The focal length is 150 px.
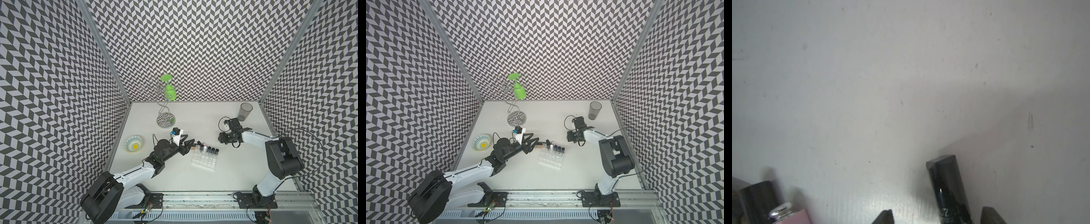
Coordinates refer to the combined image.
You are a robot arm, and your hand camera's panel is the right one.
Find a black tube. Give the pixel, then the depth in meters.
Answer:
(946, 186), 0.085 meters

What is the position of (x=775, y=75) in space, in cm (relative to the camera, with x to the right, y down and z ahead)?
(-12.8, -3.1, 16.7)

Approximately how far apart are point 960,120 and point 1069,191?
7.8 centimetres

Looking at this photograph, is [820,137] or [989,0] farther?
[820,137]

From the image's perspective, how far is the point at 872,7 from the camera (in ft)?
0.444

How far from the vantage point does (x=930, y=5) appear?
118 millimetres

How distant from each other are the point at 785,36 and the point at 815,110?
7.4 centimetres

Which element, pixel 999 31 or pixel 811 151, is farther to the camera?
pixel 811 151

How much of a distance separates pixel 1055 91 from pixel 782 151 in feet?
0.755

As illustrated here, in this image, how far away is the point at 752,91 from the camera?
6.98 inches

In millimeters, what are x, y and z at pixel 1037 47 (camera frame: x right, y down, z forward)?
(81, -38, 92)

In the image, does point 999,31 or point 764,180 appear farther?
point 764,180

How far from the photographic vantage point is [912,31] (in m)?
0.122

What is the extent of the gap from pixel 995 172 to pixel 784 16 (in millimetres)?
223

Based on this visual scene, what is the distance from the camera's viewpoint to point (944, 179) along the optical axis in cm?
8.6

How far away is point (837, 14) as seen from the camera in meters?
0.147

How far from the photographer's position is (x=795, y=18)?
162 millimetres

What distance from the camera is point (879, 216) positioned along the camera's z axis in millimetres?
78
